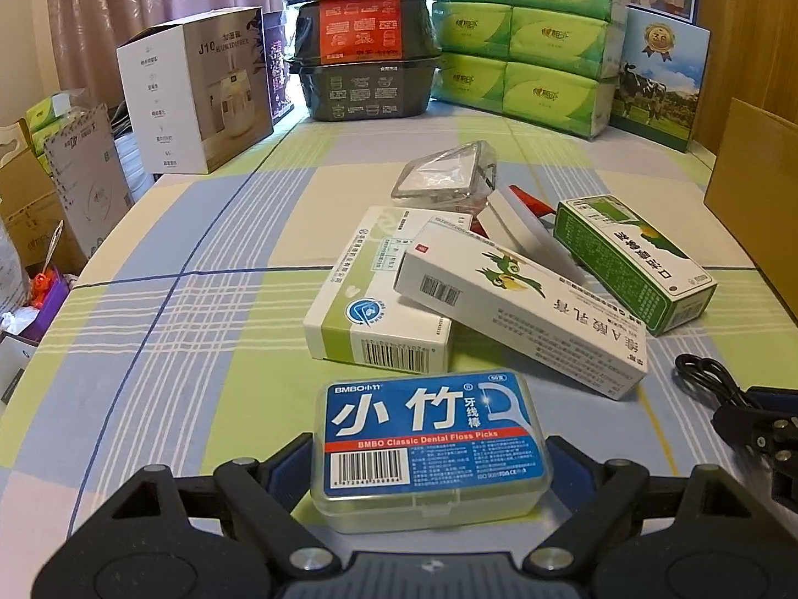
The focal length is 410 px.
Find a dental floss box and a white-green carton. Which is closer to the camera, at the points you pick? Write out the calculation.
Dental floss box: at (431, 441), depth ≈ 13.6 cm
White-green carton: at (380, 299), depth ≈ 20.4 cm
Depths: 13.6 < 20.4
Closer to the camera: dental floss box
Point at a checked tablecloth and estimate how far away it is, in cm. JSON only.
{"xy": [165, 344], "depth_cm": 21.4}
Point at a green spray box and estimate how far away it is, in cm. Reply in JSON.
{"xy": [632, 260], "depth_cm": 22.6}
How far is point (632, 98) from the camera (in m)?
0.47
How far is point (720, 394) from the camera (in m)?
0.18
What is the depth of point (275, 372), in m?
0.20
